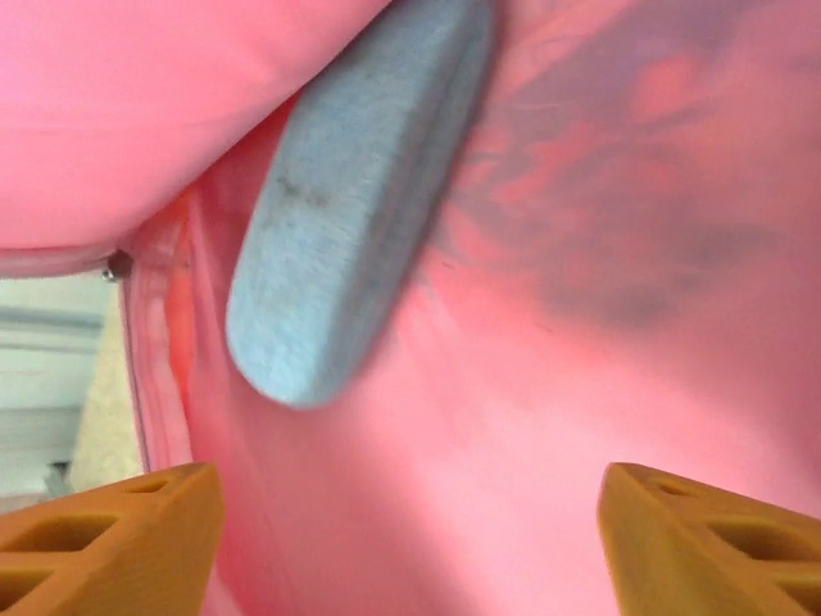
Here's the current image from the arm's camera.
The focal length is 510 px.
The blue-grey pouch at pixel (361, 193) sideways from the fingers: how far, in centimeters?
Roughly 1.6 centimeters left.

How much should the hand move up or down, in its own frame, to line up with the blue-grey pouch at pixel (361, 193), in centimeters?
The gripper should go 3.2 centimeters up.

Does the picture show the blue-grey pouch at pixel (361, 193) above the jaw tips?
Yes.

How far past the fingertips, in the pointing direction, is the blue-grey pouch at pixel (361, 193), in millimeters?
Looks like 89 millimeters.

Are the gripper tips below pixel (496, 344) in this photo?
Yes.

